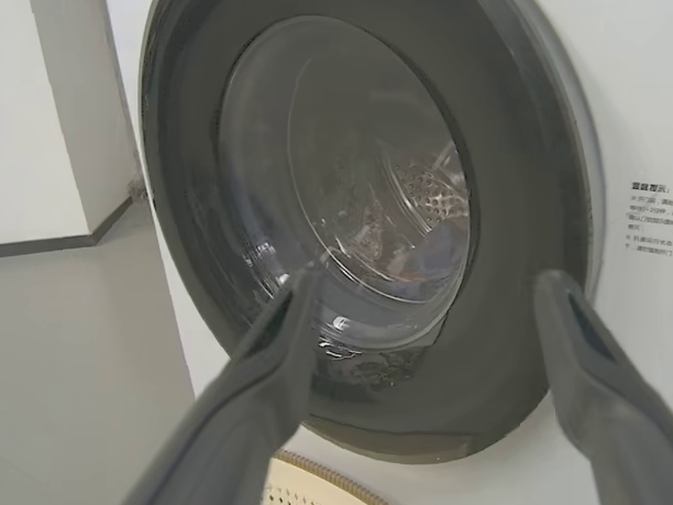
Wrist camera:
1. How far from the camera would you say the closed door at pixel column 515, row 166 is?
288 mm
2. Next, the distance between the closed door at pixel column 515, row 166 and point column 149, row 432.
786 mm
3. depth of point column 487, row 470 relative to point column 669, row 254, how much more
159 mm
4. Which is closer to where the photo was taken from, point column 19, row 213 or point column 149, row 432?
point column 149, row 432
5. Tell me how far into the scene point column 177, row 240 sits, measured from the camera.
563 mm
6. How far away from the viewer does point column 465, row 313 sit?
362 mm
